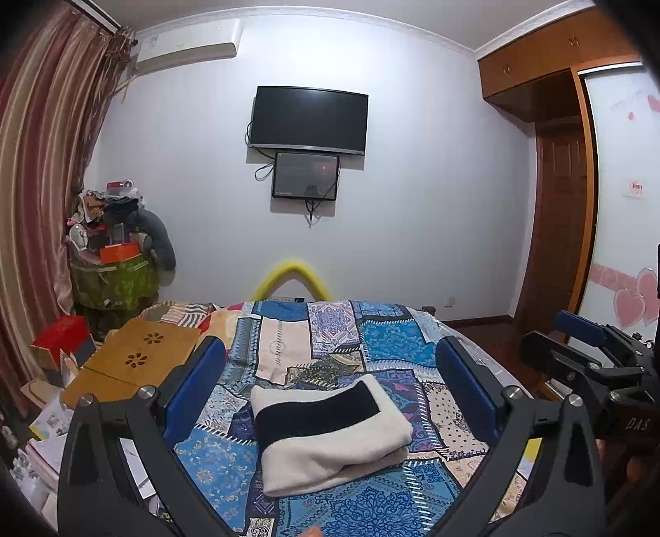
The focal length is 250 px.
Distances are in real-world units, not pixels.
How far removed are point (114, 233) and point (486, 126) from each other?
288.2 centimetres

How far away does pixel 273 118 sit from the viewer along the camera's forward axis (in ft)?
4.49

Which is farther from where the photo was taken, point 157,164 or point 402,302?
point 402,302

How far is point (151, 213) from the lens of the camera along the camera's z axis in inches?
51.21

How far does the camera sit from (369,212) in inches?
66.36

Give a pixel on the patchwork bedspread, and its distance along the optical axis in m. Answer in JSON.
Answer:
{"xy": [371, 343], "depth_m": 0.784}

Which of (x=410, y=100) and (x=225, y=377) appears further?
(x=410, y=100)

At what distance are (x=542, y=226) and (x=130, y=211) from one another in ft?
10.63

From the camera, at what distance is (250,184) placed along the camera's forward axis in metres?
1.53

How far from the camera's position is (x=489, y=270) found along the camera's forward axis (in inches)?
78.06

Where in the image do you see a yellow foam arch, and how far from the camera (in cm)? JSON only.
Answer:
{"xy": [293, 277], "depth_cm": 170.2}

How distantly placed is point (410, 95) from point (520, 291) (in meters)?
2.07

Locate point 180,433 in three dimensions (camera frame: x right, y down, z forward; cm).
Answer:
(-5.4, 6.0, 6.4)

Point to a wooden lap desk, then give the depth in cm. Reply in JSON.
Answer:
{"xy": [140, 355], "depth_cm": 59.4}

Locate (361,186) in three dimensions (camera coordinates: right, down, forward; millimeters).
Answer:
(205, -537, 1631)

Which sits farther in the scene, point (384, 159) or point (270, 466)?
point (384, 159)

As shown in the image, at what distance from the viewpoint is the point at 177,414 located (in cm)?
6.6

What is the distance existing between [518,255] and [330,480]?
2.58m

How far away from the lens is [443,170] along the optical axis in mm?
1686

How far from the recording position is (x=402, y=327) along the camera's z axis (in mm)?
870

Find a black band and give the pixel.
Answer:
[319, 416]

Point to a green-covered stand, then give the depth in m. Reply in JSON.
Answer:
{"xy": [111, 268], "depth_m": 1.055}

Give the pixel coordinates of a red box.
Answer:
(58,339)
